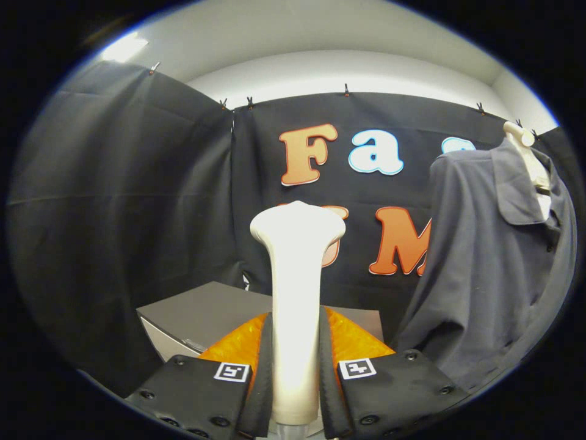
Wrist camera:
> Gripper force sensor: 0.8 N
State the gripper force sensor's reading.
0.8 N
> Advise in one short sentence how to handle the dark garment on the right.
Move it gently so the fabric doesn't snag or slip off its support.
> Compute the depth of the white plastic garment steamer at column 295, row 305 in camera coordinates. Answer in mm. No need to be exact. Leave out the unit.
118
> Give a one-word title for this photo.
Steaming
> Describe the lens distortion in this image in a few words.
Strong fisheye curvature with dark corners.
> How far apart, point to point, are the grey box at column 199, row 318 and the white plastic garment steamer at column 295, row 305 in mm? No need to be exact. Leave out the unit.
379
